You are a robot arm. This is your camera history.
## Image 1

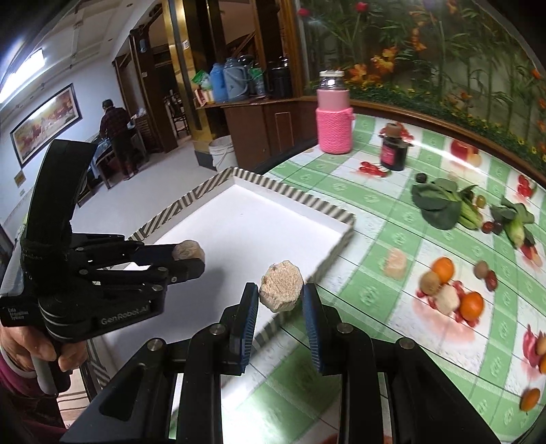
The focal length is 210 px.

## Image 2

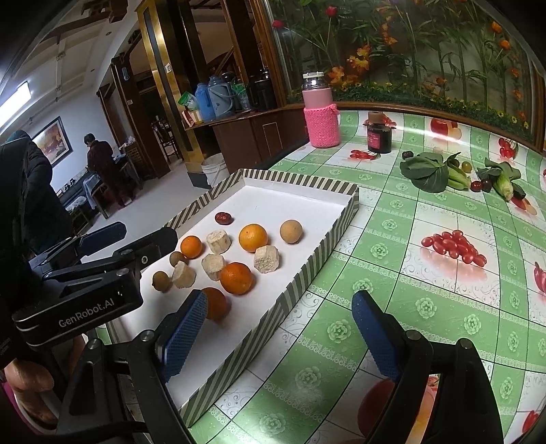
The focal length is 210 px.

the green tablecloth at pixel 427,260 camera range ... 19 centimeters
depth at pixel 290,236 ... 24 centimeters
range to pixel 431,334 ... 13 centimeters
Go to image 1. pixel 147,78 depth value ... 218 centimeters
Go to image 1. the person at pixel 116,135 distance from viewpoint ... 225 centimeters
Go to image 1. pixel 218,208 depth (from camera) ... 33 centimeters
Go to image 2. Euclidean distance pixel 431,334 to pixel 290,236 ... 18 centimeters
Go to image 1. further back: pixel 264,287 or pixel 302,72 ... pixel 302,72
